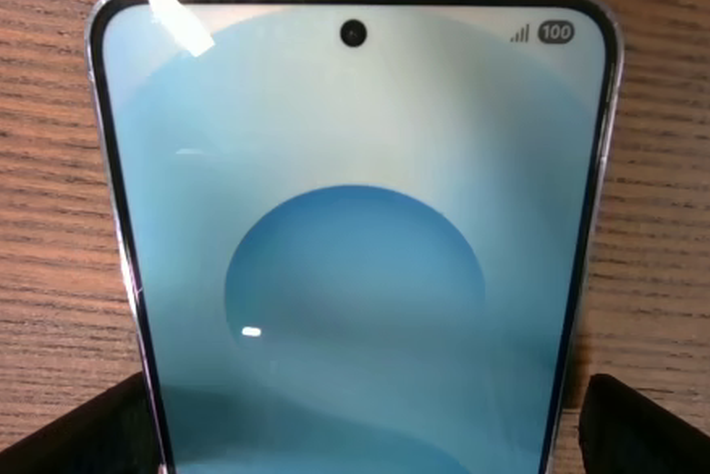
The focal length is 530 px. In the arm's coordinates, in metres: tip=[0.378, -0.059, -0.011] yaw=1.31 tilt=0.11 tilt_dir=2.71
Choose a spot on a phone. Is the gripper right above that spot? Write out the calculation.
Phone: pixel (355, 130)
Spot straight below the gripper: (377, 399)
Gap right in the image ≈ -0.003 m
Gap up in the image ≈ 0.051 m
Image right, in the arm's axes = (cos(yaw), sin(yaw)) = (cos(1.31), sin(1.31)) = (0.258, 0.966)
Image up, in the arm's axes = (-sin(yaw), cos(yaw)) = (-0.966, 0.258)
Move = gap right * image right + gap up * image up = -0.003 * (0.258, 0.966) + 0.051 * (-0.966, 0.258) = (-0.050, 0.010) m
Target = tip + move = (0.378, -0.059) + (-0.050, 0.010) = (0.328, -0.049) m
Distance to move = sqrt((-0.050)^2 + 0.010^2) = 0.051 m
Lined up (within 0.02 m)? 0.051 >= 0.02, so no
